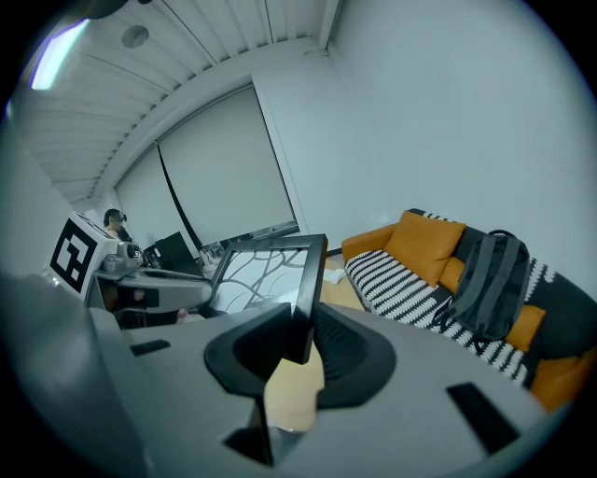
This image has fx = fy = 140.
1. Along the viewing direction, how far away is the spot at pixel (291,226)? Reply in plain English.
In this image, the depth of the spot at pixel (291,226) is roughly 2.15 m.
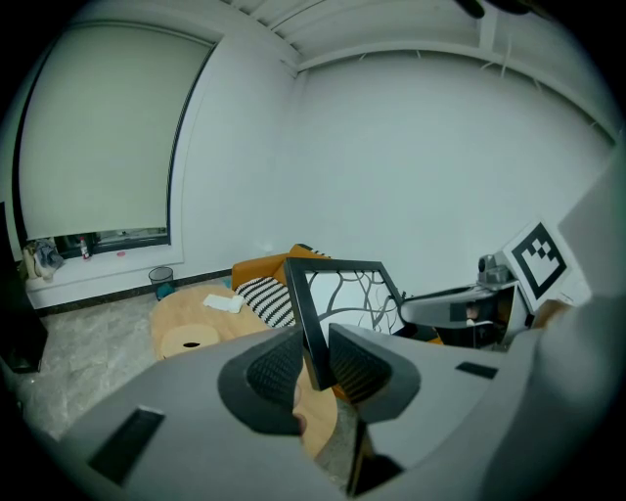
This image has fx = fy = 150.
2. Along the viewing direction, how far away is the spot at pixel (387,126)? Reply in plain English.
In this image, the depth of the spot at pixel (387,126) is roughly 0.85 m.
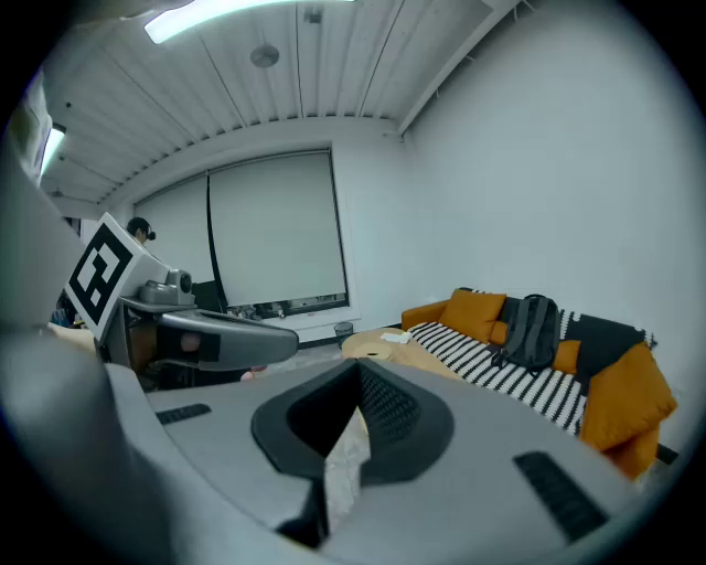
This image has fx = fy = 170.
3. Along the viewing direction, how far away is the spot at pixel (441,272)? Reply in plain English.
In this image, the depth of the spot at pixel (441,272) is roughly 1.79 m.
